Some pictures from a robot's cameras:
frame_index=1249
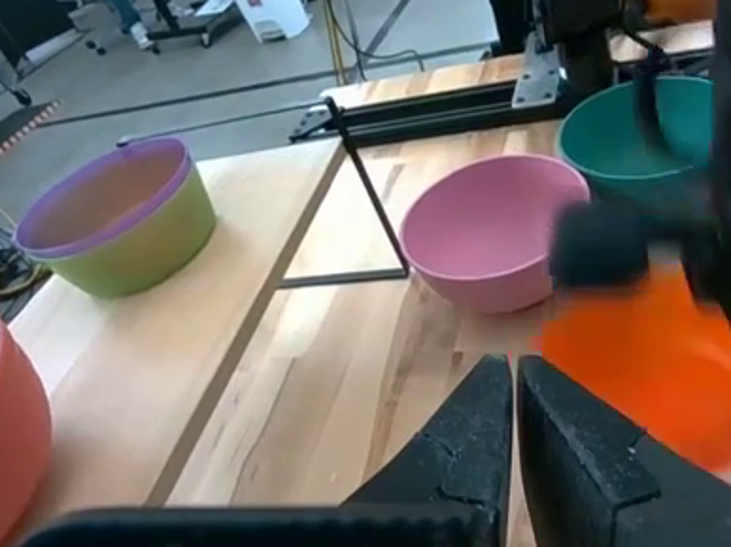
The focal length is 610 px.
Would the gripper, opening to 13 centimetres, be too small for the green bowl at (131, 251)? no
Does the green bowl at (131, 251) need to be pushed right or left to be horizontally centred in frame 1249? right
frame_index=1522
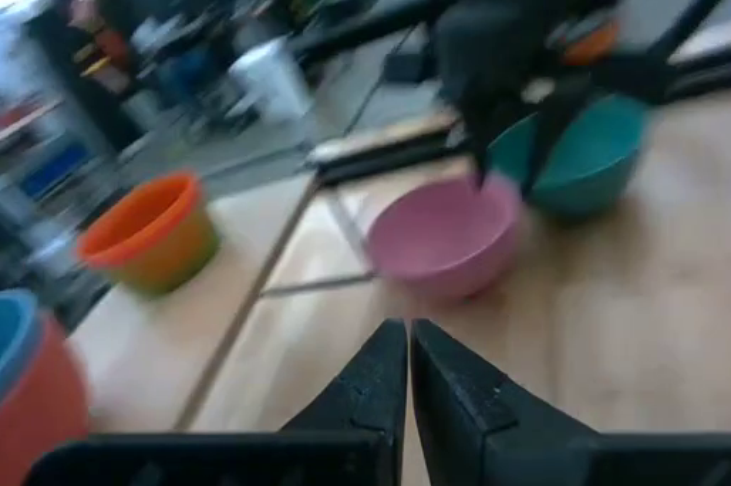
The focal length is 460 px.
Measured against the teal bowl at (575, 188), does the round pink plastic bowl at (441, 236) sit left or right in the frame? left
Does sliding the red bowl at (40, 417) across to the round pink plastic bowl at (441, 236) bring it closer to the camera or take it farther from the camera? farther
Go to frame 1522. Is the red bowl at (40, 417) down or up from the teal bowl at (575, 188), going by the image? down
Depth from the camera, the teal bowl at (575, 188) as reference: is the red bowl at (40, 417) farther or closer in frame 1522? closer
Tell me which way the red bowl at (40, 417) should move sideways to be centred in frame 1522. right
